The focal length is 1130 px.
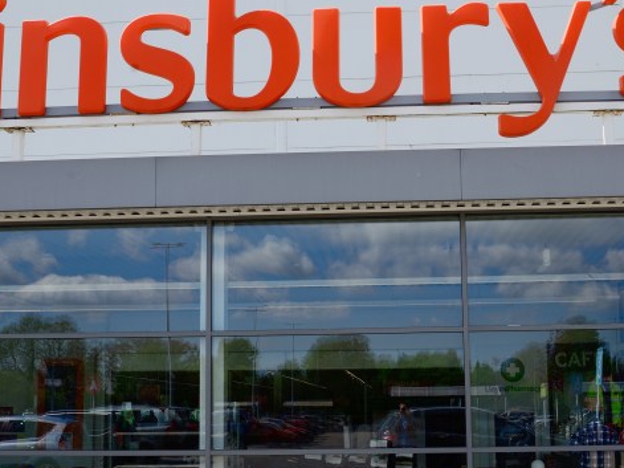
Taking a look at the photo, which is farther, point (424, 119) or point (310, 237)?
point (424, 119)

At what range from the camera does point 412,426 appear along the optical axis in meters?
11.0

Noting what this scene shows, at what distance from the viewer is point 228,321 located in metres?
11.2

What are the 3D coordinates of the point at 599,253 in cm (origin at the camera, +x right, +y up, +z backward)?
(283, -19, -1129)

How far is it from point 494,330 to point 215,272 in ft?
9.16

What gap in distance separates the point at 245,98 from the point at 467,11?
2367 millimetres

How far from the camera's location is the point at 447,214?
1123 centimetres

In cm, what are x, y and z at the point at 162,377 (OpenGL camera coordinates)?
(-148, -141, -1111)

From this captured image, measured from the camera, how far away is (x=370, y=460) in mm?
10996

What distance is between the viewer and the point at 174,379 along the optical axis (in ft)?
36.4

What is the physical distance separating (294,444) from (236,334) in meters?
1.20

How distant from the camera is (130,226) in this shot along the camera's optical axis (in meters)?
11.3

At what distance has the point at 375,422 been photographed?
36.2ft

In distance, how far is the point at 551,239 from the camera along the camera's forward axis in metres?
11.3

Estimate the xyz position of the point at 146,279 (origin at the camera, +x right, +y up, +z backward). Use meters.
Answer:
(-1.67, -0.45, -11.27)

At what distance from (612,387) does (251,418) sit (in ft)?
11.5

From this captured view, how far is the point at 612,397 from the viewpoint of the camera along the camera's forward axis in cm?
1109

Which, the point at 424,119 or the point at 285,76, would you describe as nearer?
the point at 285,76

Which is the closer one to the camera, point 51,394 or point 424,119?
point 51,394

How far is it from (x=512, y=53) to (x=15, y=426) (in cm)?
831

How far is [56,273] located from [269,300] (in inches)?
86.9
